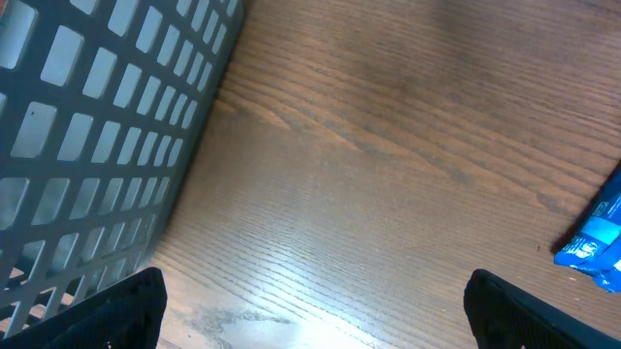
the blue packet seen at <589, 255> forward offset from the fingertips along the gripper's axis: 14 cm
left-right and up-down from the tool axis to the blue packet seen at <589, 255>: 24 cm to the right, 11 cm down
